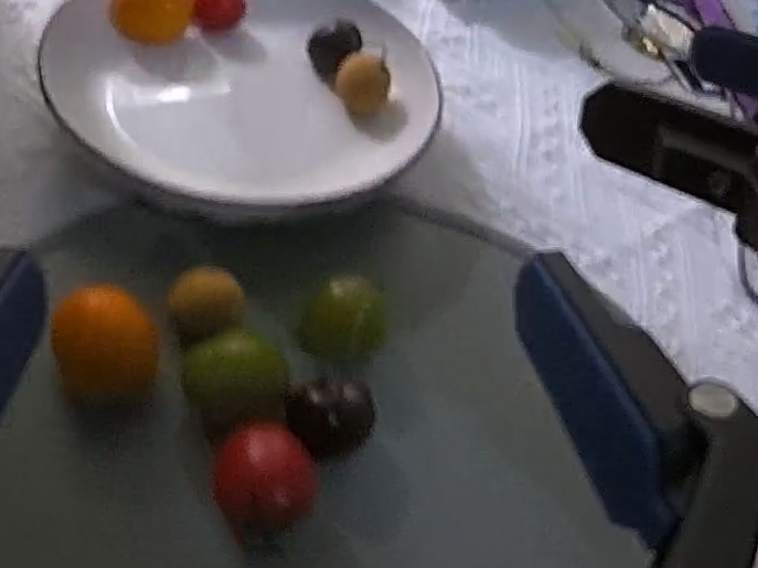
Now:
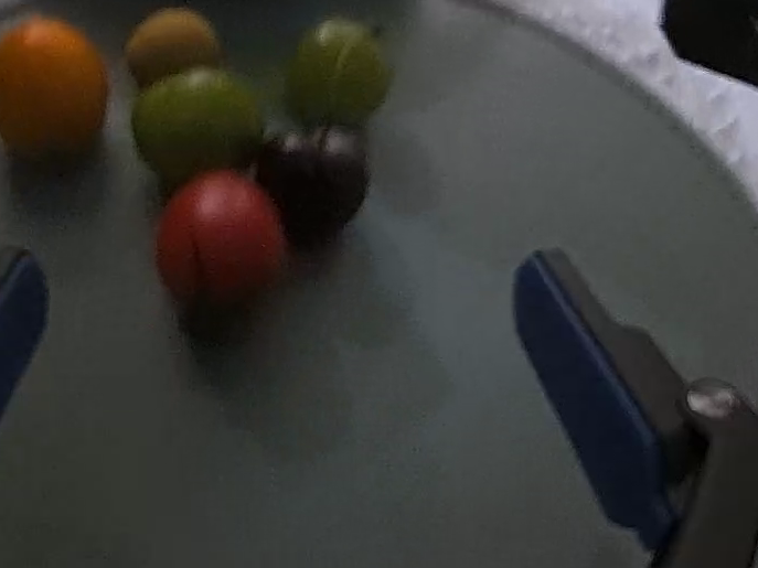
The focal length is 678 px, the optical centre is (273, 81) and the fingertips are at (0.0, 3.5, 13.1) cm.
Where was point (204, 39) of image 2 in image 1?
[235, 295]
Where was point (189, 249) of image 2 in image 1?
[241, 491]
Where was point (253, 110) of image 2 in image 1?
[281, 366]
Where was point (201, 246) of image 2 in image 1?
[251, 489]
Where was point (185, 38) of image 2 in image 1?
[220, 297]
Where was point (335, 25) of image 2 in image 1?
[348, 282]
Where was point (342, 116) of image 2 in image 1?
[354, 362]
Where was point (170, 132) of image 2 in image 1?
[216, 390]
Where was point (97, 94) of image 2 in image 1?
[150, 353]
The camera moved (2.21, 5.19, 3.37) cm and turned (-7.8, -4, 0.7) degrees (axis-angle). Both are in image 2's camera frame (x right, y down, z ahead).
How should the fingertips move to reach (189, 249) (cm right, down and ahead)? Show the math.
Match in image 1: (241, 491)
Lens distortion: too large to triangulate
Depth ~ 13.3 cm
Right of the camera = (x - centre x) * depth / focal length = (189 - 273) * 13.3 / 678 = -1.6 cm
Down from the camera = (y - centre y) * depth / focal length = (249 - 81) * 13.3 / 678 = 3.3 cm
From the fingertips = (right, down, depth) - fingertips = (-1.6, 3.3, 13.3) - (0.0, 3.5, 13.1) = (-1.6, -0.2, 0.2) cm
If I closed now, would that point be between the fingertips? yes
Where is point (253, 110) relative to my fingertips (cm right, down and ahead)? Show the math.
Match in image 1: (281, 366)
Lens distortion: too large to triangulate
Depth ~ 16.3 cm
Right of the camera = (x - centre x) * depth / focal length = (253 - 273) * 16.3 / 678 = -0.5 cm
Down from the camera = (y - centre y) * depth / focal length = (110 - 81) * 16.3 / 678 = 0.7 cm
From the fingertips = (right, down, depth) - fingertips = (-0.5, 0.7, 16.3) - (0.0, 3.5, 13.1) = (-0.5, -2.8, 3.2) cm
If I closed now, would that point be between the fingertips? no
